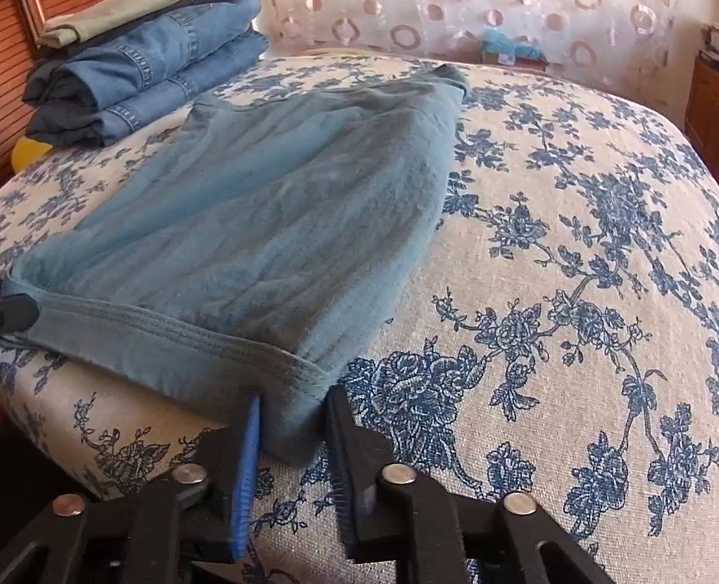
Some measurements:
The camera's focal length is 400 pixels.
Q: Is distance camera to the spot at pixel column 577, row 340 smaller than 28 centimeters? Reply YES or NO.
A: YES.
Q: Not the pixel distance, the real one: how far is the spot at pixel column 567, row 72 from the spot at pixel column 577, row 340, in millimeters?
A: 2085 millimeters.
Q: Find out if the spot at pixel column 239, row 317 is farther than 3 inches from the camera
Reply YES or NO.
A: YES.
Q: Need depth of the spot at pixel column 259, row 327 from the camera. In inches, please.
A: 5.4 inches.
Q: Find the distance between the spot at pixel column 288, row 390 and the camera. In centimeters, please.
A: 11.5 centimeters.
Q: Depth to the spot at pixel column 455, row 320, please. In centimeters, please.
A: 15.5 centimeters.
